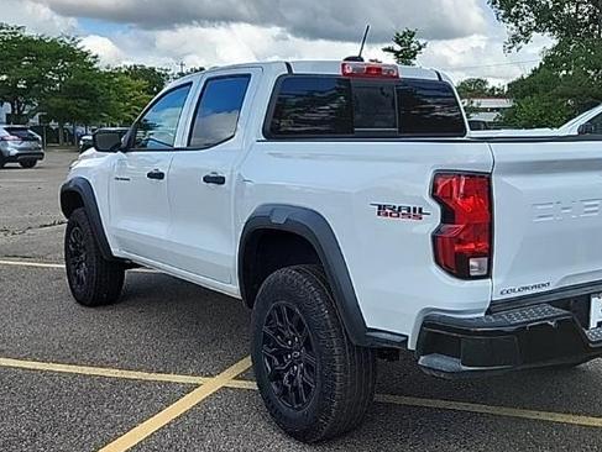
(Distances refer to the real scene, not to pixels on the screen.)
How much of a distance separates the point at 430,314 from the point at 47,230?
8.78 metres

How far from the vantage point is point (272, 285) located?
3.61 metres

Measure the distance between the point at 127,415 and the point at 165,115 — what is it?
6.89 ft

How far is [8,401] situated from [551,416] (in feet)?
9.32

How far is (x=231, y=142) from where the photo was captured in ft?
14.0

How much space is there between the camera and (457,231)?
279 centimetres

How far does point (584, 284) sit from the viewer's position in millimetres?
3113

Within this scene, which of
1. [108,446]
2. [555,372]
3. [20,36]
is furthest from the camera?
[20,36]

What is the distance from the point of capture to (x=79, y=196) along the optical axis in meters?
6.20

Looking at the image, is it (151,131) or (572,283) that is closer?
(572,283)

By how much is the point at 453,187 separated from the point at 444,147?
16 centimetres

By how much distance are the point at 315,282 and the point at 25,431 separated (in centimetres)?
160

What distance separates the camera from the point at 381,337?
309 cm

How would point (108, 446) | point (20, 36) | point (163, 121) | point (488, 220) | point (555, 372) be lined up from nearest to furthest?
point (488, 220), point (108, 446), point (555, 372), point (163, 121), point (20, 36)

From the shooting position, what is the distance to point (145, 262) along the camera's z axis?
5.32m

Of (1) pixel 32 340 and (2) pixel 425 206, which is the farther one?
(1) pixel 32 340

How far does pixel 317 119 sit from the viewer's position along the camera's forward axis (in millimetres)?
4376

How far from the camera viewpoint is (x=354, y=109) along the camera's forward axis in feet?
14.9

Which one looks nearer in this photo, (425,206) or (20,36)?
(425,206)

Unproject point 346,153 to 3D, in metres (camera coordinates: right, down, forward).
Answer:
(0.20, -0.32, 3.31)

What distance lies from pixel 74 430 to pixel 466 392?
2018 millimetres

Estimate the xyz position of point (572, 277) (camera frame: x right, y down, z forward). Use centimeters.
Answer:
(114, 22, 308)

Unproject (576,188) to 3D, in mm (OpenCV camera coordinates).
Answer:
(1138, -155, 3016)
